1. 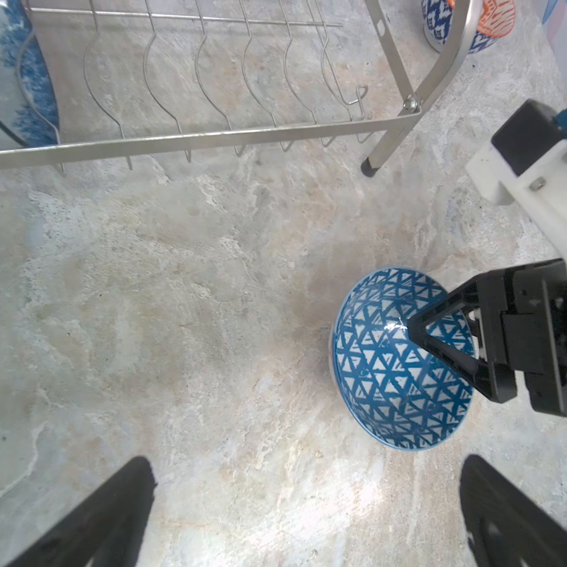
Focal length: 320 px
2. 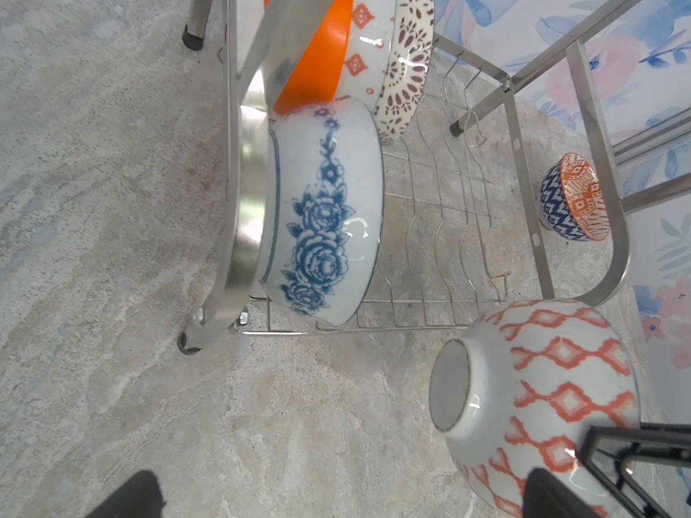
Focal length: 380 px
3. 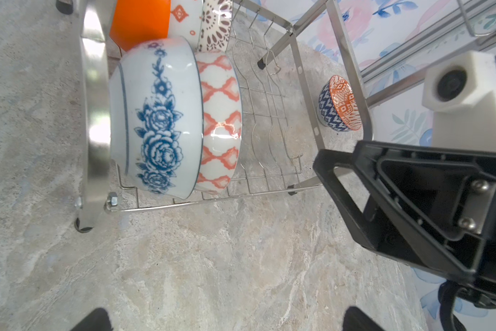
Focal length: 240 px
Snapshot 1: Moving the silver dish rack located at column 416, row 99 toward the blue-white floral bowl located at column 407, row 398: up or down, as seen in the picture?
down

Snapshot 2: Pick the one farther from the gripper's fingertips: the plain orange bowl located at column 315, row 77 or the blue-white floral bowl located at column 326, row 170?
plain orange bowl

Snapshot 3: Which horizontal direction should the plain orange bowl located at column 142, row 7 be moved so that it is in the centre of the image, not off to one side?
right

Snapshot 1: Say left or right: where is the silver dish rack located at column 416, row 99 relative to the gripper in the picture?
right

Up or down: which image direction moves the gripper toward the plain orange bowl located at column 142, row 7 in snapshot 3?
up

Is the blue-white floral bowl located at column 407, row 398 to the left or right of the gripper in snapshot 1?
right

